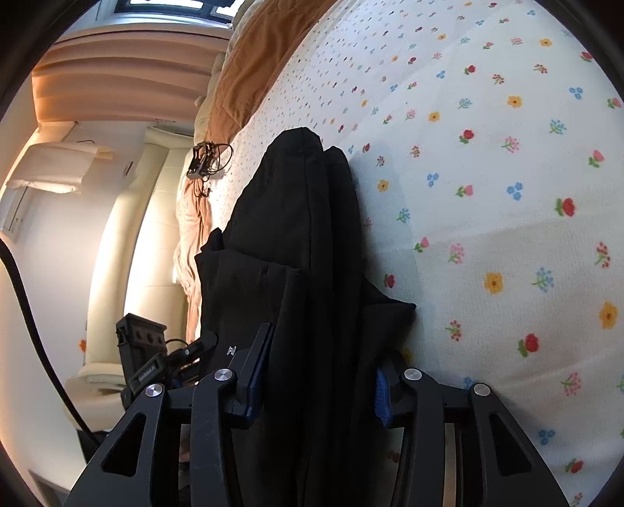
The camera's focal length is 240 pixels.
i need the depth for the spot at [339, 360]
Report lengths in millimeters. That's 93 mm.
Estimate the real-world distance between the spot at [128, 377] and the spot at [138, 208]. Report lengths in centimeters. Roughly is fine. My estimate is 147 cm.
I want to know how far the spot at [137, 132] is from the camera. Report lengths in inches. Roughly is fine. Close to 52 in.
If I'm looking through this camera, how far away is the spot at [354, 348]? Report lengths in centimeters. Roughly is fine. Roughly 9 cm.
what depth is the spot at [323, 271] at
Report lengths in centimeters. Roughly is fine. Maybe 10 cm.
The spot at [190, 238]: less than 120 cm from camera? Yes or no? yes
